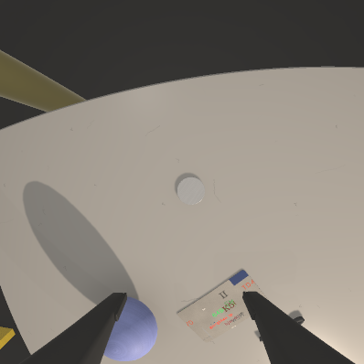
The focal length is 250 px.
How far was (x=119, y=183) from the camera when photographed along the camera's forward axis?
0.234m

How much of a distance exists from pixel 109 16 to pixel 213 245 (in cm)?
123.6

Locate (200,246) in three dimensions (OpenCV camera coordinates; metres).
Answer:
(0.018, 0.062, 0.236)

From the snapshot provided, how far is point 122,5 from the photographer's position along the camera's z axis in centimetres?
101.1

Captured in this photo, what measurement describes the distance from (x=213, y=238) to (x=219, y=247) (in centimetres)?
1.1

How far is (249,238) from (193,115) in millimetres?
129

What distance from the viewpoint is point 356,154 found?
223 mm

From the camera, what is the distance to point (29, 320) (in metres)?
0.252

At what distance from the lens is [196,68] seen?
1.022 meters

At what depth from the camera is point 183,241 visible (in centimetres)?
23.6

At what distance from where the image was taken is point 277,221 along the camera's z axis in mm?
231

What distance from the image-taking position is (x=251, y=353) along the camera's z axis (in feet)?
0.795

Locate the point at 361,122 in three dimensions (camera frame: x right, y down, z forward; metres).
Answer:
(0.196, -0.066, 0.220)
